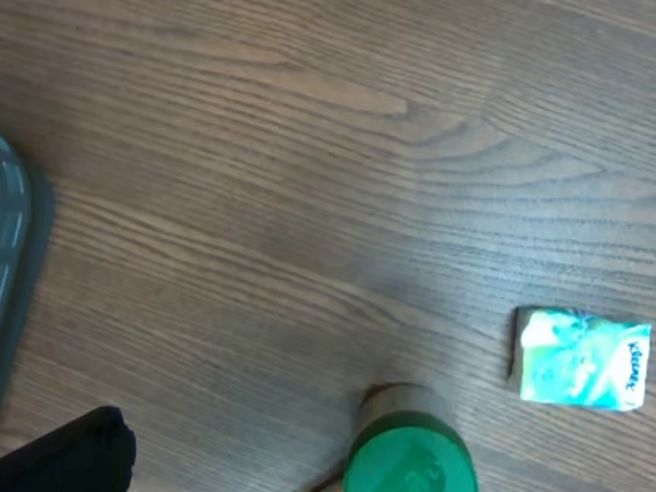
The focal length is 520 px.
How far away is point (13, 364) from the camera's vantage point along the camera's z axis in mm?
354

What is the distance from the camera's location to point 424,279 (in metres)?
0.320

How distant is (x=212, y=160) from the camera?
34.0 centimetres

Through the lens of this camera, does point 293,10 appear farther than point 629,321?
Yes

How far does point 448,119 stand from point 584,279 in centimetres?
13.2

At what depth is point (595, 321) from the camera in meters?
0.285

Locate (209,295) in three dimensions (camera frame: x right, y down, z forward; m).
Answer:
(-0.075, 0.032, 0.338)

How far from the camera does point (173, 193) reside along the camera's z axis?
342 millimetres

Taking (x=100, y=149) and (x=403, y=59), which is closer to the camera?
(x=403, y=59)

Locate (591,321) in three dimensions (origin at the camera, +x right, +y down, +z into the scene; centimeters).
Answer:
(15.5, 4.4, 28.5)

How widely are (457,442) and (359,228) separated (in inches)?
5.62

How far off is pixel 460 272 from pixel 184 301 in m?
0.177

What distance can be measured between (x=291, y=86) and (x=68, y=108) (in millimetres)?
147

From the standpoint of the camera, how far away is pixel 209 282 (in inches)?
13.30

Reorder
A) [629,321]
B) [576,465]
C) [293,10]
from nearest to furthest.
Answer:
[629,321], [576,465], [293,10]

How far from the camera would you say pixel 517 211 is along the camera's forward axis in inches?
12.35

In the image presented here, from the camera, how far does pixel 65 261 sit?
1.151ft

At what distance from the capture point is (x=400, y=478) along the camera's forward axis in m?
0.235

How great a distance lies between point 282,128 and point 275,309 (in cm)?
11.5

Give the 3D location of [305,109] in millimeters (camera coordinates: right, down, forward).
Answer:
(-13, -87, 333)

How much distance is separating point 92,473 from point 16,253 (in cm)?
26.2

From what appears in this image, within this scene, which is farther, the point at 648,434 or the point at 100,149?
the point at 100,149

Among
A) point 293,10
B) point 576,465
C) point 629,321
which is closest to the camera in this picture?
point 629,321
